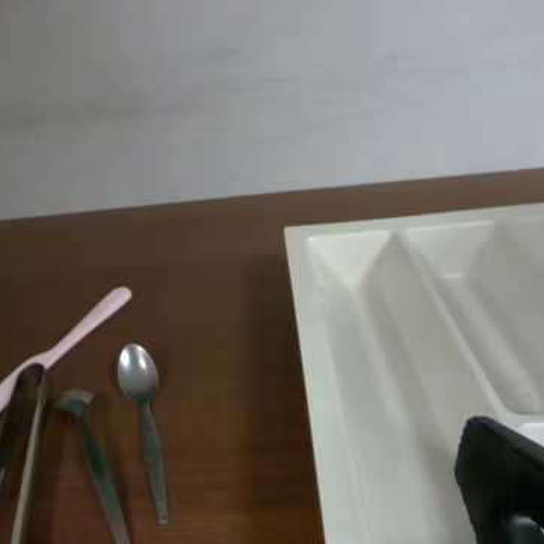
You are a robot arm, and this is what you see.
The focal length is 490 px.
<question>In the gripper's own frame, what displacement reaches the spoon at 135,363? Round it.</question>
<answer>6cm to the left, 13cm down, 20cm forward</answer>
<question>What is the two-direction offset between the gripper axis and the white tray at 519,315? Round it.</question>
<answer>21cm to the right, 11cm down</answer>
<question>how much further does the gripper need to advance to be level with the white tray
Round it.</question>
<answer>24cm</answer>
